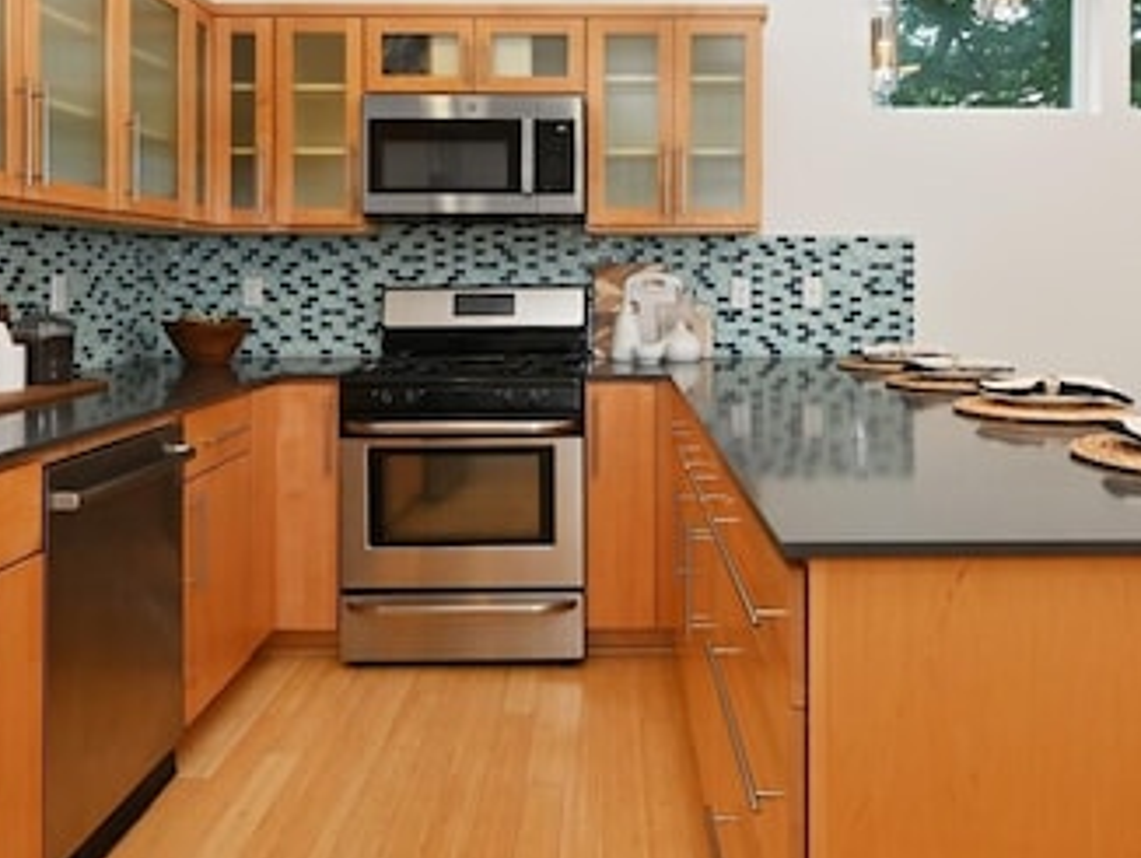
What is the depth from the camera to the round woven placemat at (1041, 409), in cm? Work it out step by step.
Opposite edges: (951, 408), (1125, 414)
True span across the line of sight ~ 35.7 cm
Apparent span = sqrt((1125 - 951)**2 + (414 - 408)**2) = 174 px
Focal length ~ 1020 px
Distance = focal length * true span / apparent span = 1020 * 35.7 / 174 = 209.3 cm
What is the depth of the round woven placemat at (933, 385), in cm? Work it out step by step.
Opposite edges: (884, 381), (979, 386)
True span across the line of sight ~ 24.7 cm
Apparent span = sqrt((979 - 884)**2 + (386 - 381)**2) = 95 px
Distance = focal length * true span / apparent span = 1020 * 24.7 / 95 = 265.2 cm
